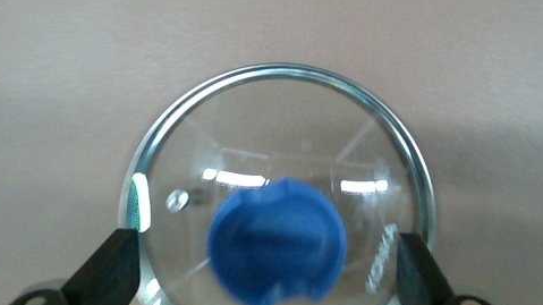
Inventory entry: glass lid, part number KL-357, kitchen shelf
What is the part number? KL-357
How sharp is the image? Somewhat soft and grainy
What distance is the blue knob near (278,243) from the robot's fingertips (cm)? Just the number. 2.8
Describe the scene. A round glass lid with a metal rim and a blue knob lies on a beige surface. Two dark gripper fingers reach in from the bottom corners, on either side of the knob.
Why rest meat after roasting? Resting helps the meat keep its juices when it is cut.
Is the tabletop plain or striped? Plain
